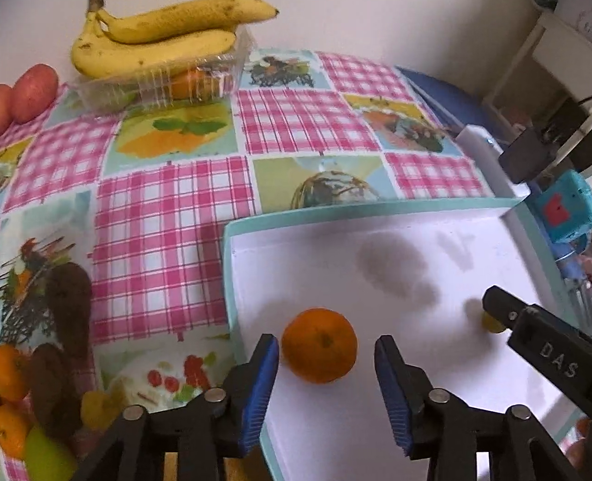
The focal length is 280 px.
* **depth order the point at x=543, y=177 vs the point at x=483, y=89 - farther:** point at x=483, y=89
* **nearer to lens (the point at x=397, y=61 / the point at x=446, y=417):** point at x=446, y=417
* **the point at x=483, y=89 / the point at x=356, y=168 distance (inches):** 18.9
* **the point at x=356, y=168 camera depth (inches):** 8.8
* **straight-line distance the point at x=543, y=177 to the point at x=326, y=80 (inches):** 15.2
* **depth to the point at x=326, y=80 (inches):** 12.3
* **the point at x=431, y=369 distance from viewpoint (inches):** 6.1
